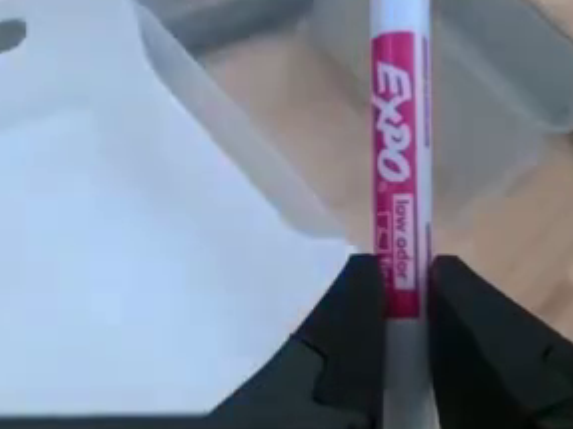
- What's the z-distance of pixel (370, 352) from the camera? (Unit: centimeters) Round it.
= 7
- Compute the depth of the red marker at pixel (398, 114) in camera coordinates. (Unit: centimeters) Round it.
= 10
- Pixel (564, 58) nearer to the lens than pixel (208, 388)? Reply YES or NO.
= NO
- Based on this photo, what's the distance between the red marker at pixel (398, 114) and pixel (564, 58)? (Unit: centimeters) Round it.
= 34
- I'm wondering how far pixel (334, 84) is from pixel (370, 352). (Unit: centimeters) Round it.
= 34
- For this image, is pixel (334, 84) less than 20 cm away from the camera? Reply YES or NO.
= NO
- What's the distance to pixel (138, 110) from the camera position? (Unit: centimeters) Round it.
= 32
